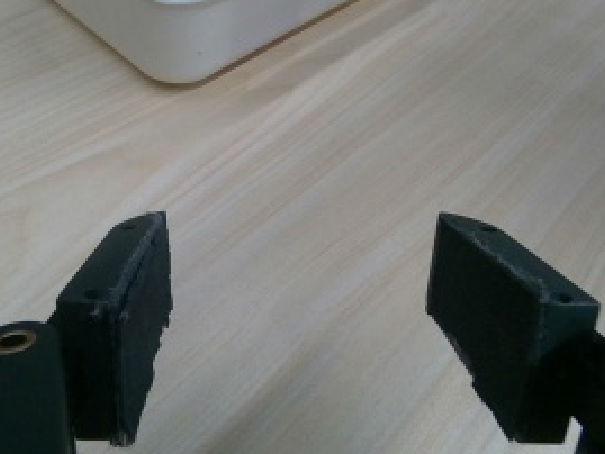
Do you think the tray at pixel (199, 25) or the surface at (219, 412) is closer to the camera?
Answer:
the surface at (219, 412)
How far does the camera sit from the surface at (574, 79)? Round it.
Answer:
approximately 28 centimeters
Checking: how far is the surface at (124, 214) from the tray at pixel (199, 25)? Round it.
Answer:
approximately 8 centimeters
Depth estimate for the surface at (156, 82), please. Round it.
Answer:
approximately 23 centimeters
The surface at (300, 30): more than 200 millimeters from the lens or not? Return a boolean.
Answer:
true
